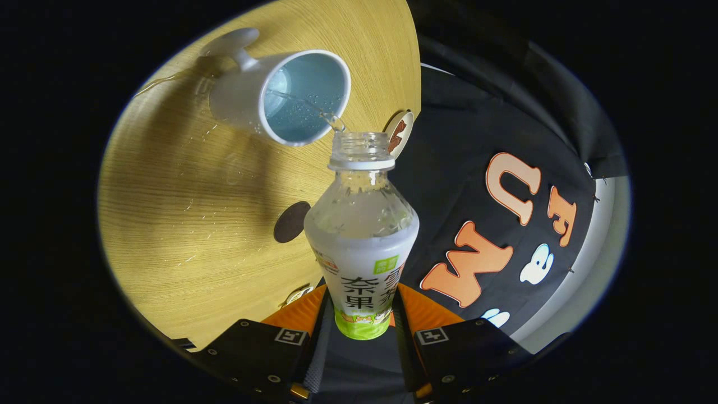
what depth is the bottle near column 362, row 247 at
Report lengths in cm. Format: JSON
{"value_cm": 7.6}
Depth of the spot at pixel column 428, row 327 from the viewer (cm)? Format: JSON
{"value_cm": 7.7}
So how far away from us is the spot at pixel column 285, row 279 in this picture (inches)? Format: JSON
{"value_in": 19.3}
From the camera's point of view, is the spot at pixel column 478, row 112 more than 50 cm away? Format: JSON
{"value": true}
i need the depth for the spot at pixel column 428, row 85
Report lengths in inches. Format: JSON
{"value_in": 28.7}
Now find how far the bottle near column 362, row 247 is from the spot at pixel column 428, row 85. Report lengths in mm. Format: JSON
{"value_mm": 1080}
